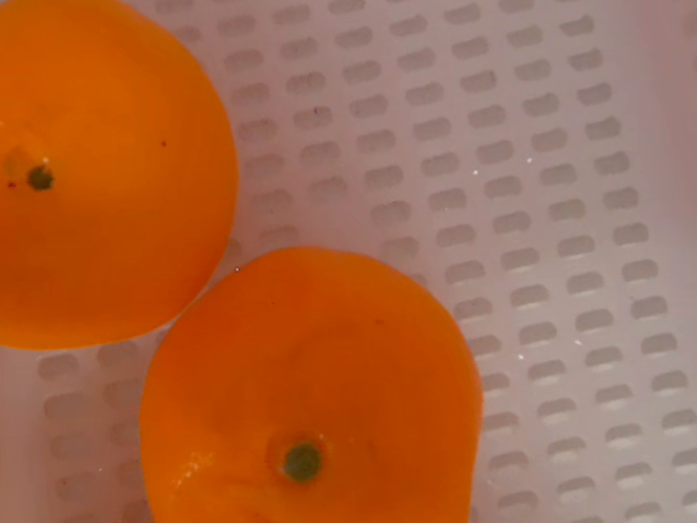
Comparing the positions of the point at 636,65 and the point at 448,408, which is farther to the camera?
the point at 636,65

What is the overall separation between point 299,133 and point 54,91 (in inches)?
2.95

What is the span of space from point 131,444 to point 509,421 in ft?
0.331

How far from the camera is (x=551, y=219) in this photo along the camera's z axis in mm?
201

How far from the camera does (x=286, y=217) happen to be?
0.194 metres

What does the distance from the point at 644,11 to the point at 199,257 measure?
0.480ft

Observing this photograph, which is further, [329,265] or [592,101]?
[592,101]

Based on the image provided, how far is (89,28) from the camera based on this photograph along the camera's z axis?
5.48 inches

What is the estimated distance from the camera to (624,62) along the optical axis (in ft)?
0.675

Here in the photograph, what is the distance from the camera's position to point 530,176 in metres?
0.201

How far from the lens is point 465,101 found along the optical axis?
7.91 inches

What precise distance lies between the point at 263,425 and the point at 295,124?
0.088 metres

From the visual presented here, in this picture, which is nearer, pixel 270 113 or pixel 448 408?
pixel 448 408

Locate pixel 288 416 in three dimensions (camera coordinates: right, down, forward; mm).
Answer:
(-12, 27, 137)

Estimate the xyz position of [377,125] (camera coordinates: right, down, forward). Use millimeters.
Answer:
(7, -36, 198)

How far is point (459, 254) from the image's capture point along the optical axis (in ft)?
0.649

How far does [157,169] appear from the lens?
141 millimetres

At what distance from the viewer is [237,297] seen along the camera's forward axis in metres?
0.145

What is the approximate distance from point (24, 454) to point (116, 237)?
76 mm

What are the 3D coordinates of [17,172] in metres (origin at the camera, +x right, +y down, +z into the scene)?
(-0.066, -0.017, 0.135)

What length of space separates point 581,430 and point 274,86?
121 millimetres
